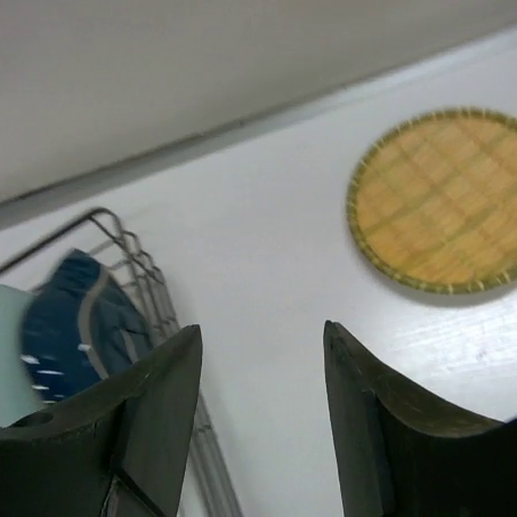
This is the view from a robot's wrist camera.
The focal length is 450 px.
Q1. How far forward until the jaws are level with the yellow plate at <459, 199>?
A1. around 22.0 centimetres

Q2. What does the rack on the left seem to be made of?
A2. Metal wire

Q3. Does the end effector need a leftward or rightward shift to align with the yellow plate at <459, 199>?
A3. right

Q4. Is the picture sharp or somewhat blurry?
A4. Somewhat blurry

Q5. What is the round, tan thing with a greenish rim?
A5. A flat woven tray or mat

